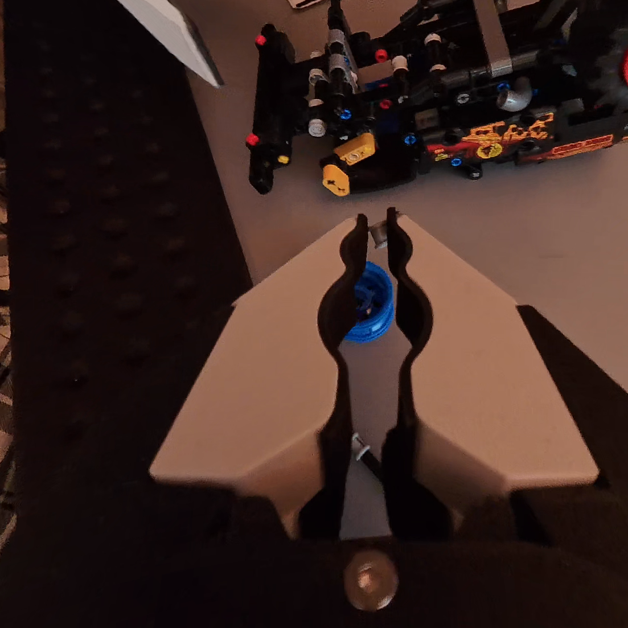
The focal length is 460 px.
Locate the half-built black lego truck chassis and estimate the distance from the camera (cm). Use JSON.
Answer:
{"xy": [426, 94], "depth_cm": 17.0}

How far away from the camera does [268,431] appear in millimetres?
73

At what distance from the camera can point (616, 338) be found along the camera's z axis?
0.597ft

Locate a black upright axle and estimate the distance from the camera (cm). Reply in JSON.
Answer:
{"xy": [335, 23], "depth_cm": 18.8}

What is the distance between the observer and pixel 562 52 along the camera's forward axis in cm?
14.9

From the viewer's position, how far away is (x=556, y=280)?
0.643 ft

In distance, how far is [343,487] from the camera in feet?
0.601

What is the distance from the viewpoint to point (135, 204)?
9.02 inches

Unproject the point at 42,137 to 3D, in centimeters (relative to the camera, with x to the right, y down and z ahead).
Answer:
(-14.1, -9.7, 25.6)

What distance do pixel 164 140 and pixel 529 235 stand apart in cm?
19.2

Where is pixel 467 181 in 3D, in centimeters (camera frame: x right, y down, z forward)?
(8.1, -7.1, 22.4)

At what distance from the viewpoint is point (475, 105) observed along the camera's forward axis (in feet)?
0.593

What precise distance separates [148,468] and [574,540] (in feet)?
0.187

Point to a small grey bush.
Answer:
(379, 234)

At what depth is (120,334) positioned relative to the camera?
20.4cm
